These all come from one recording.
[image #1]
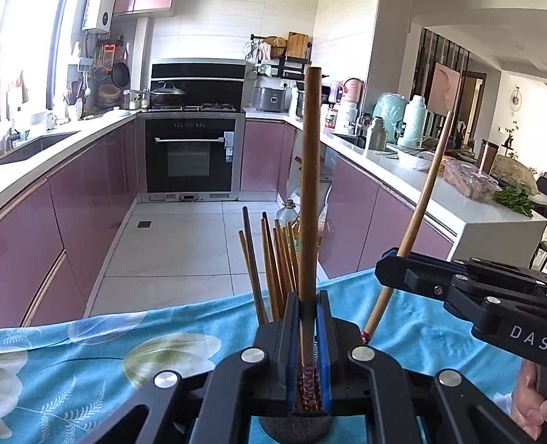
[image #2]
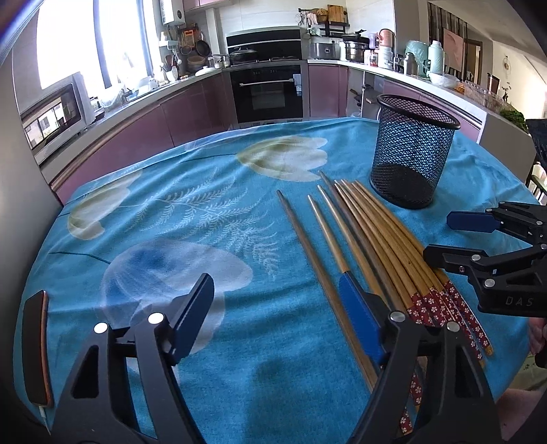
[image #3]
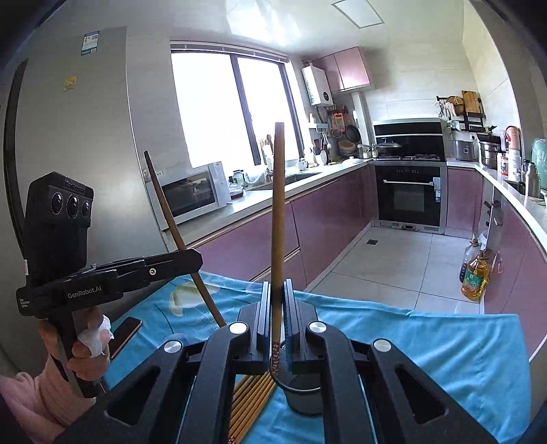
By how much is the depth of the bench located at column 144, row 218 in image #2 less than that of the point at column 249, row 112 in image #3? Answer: 153 cm.
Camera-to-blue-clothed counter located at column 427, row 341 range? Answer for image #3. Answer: 24 cm.
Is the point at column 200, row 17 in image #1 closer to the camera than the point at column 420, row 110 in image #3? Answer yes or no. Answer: No.
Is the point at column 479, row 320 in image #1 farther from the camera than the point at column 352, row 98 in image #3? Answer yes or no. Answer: No.
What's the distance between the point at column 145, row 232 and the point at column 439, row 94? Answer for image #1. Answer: 369 cm.
